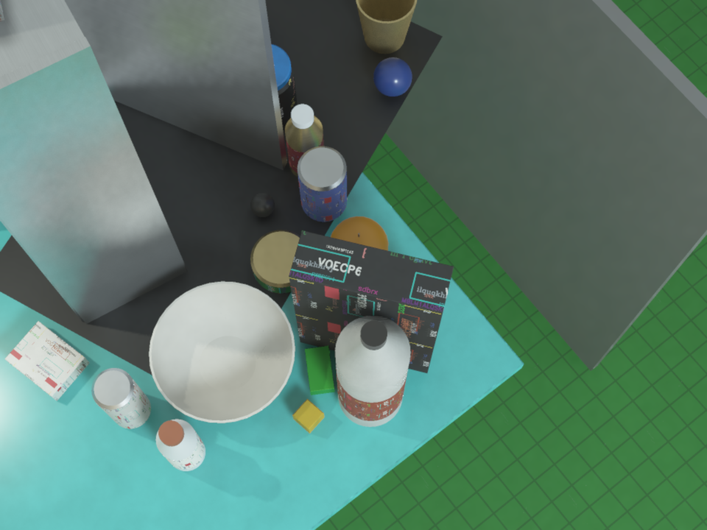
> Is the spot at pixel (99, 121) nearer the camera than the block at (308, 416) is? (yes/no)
Yes
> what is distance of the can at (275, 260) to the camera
1.58 meters
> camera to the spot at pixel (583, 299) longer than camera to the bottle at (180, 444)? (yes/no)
Yes
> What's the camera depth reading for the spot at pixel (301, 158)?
1.53 meters
